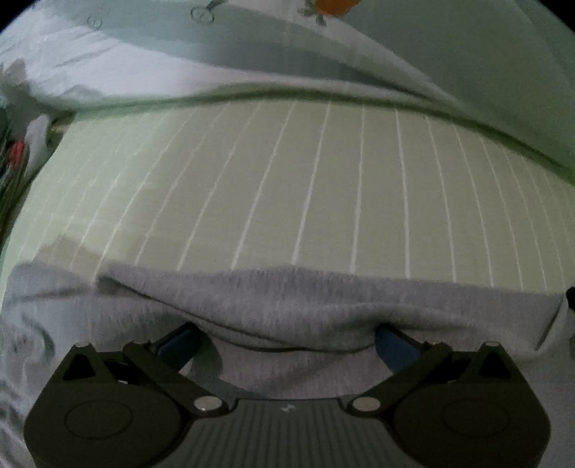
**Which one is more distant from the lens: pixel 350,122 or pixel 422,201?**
pixel 350,122

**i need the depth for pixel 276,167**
~0.198 meters

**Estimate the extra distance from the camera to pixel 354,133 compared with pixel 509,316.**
~0.085 meters

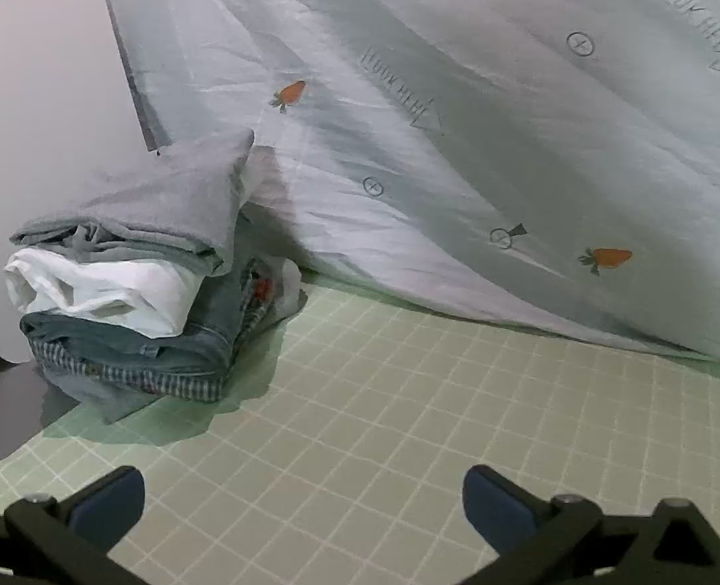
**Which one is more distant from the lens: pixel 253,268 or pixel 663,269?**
pixel 253,268

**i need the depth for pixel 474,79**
~0.533 meters

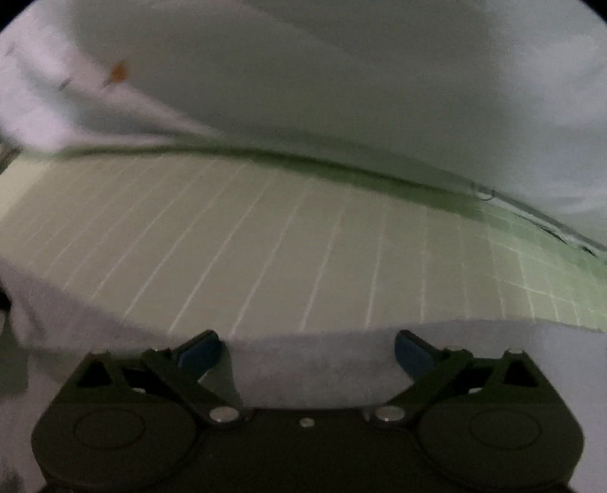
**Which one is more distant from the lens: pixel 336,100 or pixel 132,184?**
pixel 132,184

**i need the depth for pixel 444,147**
~0.223 meters

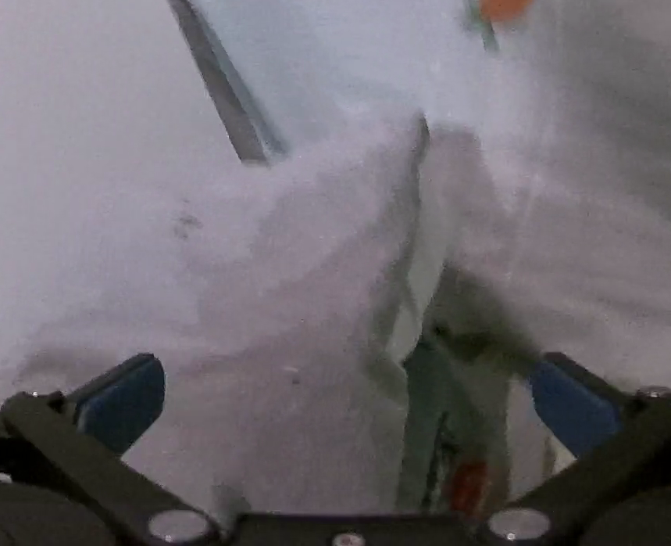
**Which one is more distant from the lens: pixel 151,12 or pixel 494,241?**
pixel 151,12

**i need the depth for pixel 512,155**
~0.360 meters

